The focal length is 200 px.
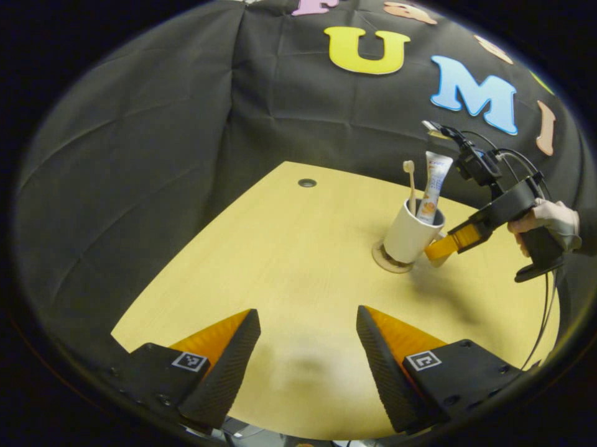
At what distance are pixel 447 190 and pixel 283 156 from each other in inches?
29.65

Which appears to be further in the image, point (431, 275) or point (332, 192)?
point (332, 192)

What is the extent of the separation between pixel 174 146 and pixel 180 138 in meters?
0.047

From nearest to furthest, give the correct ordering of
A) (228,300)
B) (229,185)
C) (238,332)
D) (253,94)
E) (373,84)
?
(238,332) → (228,300) → (373,84) → (253,94) → (229,185)

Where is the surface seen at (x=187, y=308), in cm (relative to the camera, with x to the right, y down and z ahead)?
(-17.1, 14.6, 24.0)

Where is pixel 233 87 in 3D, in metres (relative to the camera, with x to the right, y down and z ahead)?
(-0.337, -0.767, 0.721)

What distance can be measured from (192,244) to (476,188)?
997mm

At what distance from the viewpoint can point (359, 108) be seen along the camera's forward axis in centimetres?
61.2

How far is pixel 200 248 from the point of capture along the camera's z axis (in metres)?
0.343

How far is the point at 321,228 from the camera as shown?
40.4 cm

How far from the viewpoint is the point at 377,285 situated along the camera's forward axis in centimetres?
29.3

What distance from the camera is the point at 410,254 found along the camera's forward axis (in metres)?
0.293

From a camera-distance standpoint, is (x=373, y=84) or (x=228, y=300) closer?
(x=228, y=300)

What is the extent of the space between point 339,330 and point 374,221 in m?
0.290

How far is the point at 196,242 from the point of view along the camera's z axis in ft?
1.158

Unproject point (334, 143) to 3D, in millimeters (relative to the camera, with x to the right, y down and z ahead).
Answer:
(147, -379, 745)

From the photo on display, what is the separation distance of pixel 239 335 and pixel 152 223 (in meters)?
0.825

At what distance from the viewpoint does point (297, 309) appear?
0.259 metres

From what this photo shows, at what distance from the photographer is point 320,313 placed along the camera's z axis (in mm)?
253

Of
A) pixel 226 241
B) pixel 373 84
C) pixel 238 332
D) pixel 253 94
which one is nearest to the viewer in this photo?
pixel 238 332

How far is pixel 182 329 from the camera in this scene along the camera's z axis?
0.210 meters

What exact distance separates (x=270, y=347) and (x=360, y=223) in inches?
13.22

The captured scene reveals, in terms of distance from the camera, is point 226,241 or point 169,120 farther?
point 169,120
